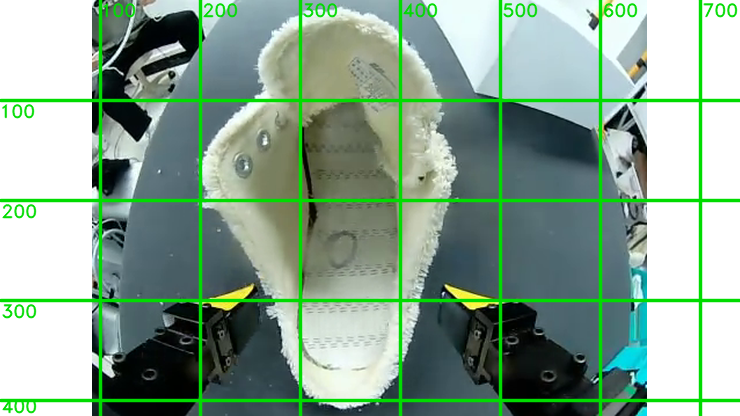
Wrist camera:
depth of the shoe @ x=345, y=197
~17.9cm
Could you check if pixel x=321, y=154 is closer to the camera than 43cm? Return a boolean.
true
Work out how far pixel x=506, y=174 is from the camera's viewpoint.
~21.8cm
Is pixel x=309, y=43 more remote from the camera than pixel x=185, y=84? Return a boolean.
false
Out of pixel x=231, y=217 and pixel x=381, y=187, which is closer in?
pixel x=231, y=217
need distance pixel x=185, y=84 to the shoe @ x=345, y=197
~25.7cm
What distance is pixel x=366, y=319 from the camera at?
~14.8cm
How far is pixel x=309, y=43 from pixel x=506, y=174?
~21.9cm
